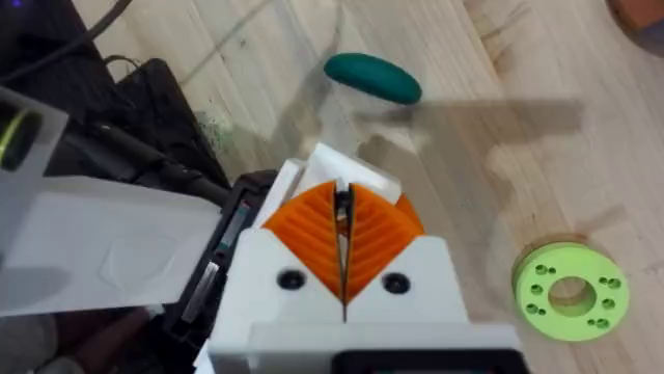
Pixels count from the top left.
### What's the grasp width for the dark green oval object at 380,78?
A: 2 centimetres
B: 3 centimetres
B

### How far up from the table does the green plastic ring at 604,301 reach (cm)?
2 centimetres.

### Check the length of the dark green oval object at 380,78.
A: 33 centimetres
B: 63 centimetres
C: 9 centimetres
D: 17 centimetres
C

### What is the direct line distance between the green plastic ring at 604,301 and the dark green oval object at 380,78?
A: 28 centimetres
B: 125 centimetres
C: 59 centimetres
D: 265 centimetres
A

